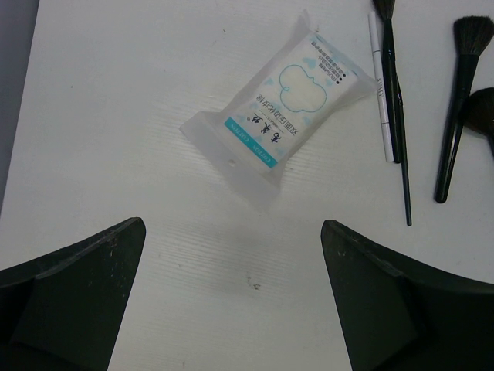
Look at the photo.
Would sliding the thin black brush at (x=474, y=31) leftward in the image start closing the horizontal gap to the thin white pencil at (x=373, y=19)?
Yes

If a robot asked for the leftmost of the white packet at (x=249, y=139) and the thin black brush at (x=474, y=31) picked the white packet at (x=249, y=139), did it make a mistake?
No

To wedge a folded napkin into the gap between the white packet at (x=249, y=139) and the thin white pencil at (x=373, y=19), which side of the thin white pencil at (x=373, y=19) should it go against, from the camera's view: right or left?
Left

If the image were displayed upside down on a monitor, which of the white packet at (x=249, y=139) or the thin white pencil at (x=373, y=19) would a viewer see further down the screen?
The thin white pencil

